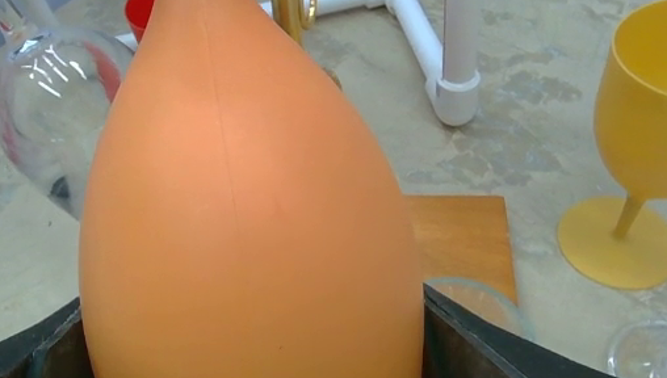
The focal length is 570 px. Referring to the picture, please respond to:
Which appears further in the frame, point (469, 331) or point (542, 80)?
point (542, 80)

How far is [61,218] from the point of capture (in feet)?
1.552

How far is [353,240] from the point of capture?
3.65 inches

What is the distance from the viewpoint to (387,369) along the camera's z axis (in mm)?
99

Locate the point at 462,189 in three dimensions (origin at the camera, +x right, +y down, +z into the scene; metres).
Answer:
(0.098, 0.000, 0.451)

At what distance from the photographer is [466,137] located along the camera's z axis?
48.5cm

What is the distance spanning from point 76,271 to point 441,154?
0.309 m

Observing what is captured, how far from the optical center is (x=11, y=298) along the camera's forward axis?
0.427 metres

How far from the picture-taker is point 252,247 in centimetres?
8.5

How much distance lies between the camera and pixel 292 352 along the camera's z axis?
0.289ft

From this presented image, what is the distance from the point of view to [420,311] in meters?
0.111

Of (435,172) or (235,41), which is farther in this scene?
(435,172)

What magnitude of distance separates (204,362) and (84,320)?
2.7 cm

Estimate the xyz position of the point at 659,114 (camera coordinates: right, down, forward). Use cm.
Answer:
(14.9, -3.4, 27.7)

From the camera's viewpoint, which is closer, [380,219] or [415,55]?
[380,219]

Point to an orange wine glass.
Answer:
(244,247)

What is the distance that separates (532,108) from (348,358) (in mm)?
447
